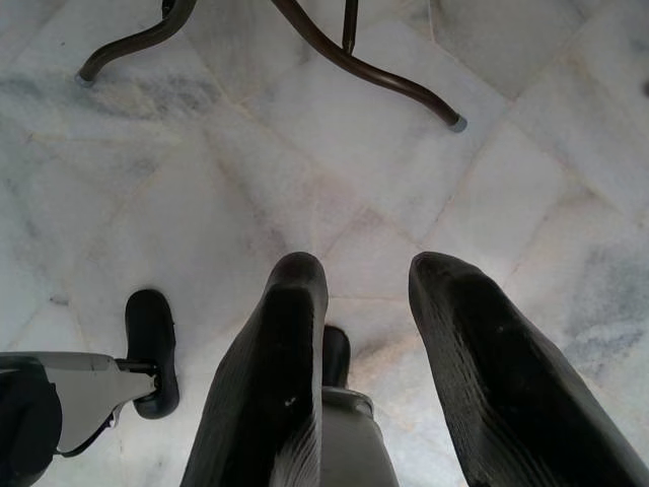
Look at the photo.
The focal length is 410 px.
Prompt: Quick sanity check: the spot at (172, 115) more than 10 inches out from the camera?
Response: yes

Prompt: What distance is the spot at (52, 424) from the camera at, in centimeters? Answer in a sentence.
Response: Looking through the camera, the spot at (52, 424) is about 34.9 centimeters away.

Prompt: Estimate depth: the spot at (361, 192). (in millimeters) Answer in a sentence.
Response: Relative to the camera, the spot at (361, 192) sits at a depth of 687 millimeters.

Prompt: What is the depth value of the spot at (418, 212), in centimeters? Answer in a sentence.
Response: Measured from the camera, the spot at (418, 212) is 68.3 centimeters away.

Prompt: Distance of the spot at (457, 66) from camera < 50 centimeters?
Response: no

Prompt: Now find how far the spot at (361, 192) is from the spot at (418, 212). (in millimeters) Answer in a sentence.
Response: The direct distance between the spot at (418, 212) and the spot at (361, 192) works out to 100 millimeters.

